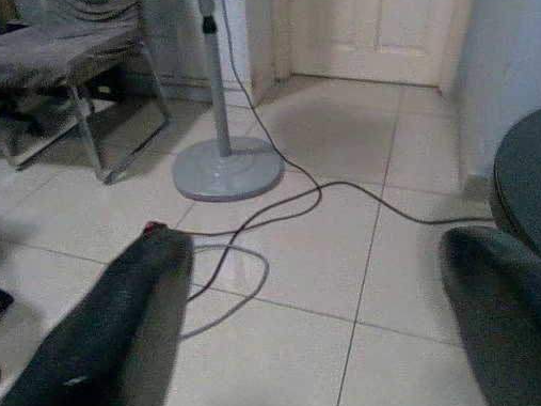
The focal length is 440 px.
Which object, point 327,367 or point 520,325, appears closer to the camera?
point 520,325

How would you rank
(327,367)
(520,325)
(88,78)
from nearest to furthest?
(520,325) < (327,367) < (88,78)

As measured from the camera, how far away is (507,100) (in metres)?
1.084

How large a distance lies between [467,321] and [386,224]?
1.150 metres

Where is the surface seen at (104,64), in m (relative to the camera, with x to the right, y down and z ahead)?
(-0.502, -0.418, 1.325)

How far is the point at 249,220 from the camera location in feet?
4.103

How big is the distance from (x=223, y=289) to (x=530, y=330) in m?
1.023

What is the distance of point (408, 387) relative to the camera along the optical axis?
0.849m

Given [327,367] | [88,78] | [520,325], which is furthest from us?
[88,78]

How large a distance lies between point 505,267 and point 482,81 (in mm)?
1366

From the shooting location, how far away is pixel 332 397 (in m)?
0.844

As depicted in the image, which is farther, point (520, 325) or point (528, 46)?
point (528, 46)

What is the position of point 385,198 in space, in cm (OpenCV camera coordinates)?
(34.7, -1.5, 129.5)

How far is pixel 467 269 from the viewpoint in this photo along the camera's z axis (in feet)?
0.297

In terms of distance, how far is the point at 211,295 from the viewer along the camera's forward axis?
41.28 inches

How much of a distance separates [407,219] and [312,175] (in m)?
0.340

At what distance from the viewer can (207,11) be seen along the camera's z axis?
110.3 cm

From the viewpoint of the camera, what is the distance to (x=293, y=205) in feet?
4.241

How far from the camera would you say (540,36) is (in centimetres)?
96.7

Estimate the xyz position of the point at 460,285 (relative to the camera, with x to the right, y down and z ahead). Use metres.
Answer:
(0.042, 0.018, 0.093)

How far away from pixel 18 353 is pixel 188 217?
53.0cm

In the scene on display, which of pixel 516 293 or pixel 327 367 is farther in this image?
pixel 327 367

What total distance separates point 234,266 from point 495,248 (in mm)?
1055
